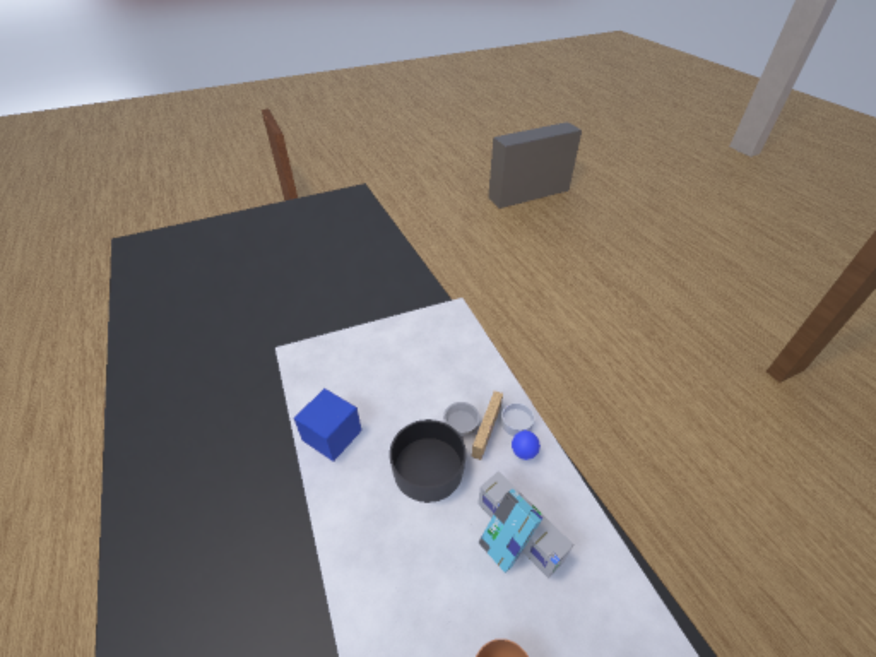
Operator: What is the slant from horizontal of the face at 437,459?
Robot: 0 deg
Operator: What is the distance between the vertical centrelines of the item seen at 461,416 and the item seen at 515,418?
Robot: 8.4 centimetres
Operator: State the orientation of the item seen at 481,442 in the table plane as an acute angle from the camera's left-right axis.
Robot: 68 deg
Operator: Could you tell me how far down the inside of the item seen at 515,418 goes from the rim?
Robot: 1.4 centimetres
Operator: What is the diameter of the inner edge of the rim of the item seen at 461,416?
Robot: 4.7 centimetres
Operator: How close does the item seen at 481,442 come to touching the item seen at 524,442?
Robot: 3.3 centimetres
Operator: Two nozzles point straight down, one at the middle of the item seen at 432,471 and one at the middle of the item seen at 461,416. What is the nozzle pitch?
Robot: 8.8 centimetres
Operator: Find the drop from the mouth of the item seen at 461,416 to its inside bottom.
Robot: 1.4 centimetres
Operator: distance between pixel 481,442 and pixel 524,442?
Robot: 5.8 centimetres
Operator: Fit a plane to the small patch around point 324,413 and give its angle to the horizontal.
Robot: 0 deg
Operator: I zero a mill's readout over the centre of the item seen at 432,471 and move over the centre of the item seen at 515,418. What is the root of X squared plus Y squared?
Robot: 15.2 centimetres
